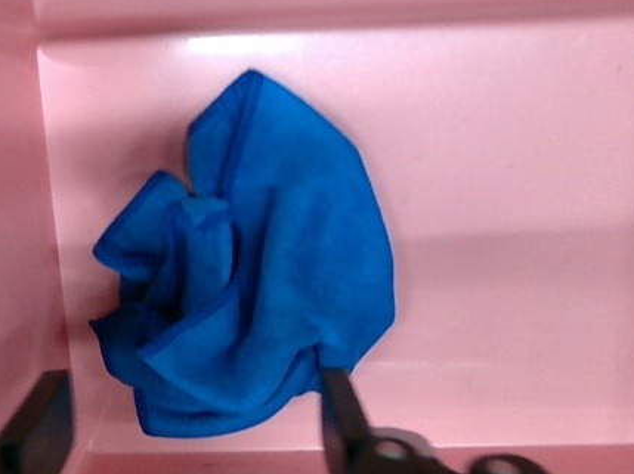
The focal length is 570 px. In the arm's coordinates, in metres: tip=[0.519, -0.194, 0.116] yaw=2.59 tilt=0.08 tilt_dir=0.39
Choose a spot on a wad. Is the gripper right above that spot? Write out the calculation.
Wad: pixel (253, 268)
Where the gripper would land: (215, 283)
Offset right in the picture: about 0.017 m
Offset up in the picture: about 0.006 m
Picture right, in the arm's axes = (cos(yaw), sin(yaw)) = (cos(2.59), sin(2.59)) = (-0.852, 0.524)
Picture up, in the arm's axes = (-sin(yaw), cos(yaw)) = (-0.524, -0.852)
Move = offset right * picture right + offset up * picture up = 0.017 * (-0.852, 0.524) + 0.006 * (-0.524, -0.852) = (-0.018, 0.004) m
Target = tip + move = (0.519, -0.194) + (-0.018, 0.004) = (0.501, -0.190) m
Distance to move = sqrt((-0.018)^2 + 0.004^2) = 0.018 m
Lined up (within 0.02 m)? 0.018 < 0.02, so yes
